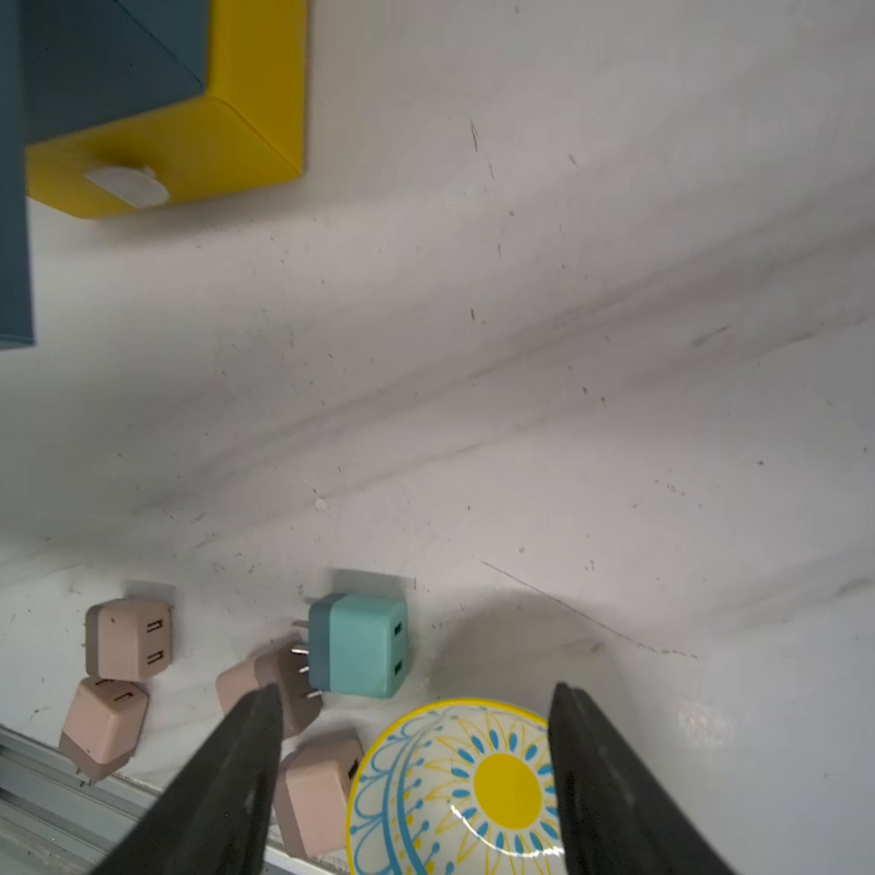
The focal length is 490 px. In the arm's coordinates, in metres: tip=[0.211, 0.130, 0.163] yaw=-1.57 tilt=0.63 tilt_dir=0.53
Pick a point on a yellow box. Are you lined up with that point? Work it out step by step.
Yellow box: pixel (222, 144)
Where the gripper would land if it went straight down: (526, 573)
Gap right in the picture: about -0.144 m
Gap up in the picture: about 0.200 m
Picture right, in the arm's axes = (cos(yaw), sin(yaw)) = (cos(-1.57), sin(-1.57)) = (0.001, -1.000)
Picture up, in the arm's axes = (-sin(yaw), cos(yaw)) = (1.000, 0.001)
Move = gap right * picture right + gap up * picture up = -0.144 * (0.001, -1.000) + 0.200 * (1.000, 0.001) = (0.200, 0.144) m
Target = tip + move = (0.211, 0.130) + (0.200, 0.144) = (0.411, 0.274) m
Length of the move = sqrt(0.200^2 + 0.144^2) = 0.246 m
Lined up (within 0.02 m)? 0.246 >= 0.02, so no
